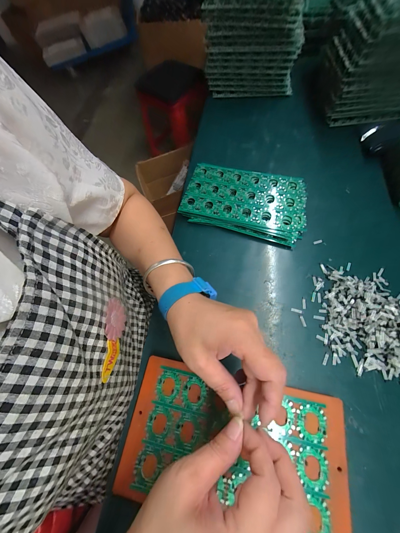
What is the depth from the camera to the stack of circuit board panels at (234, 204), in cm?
37.7
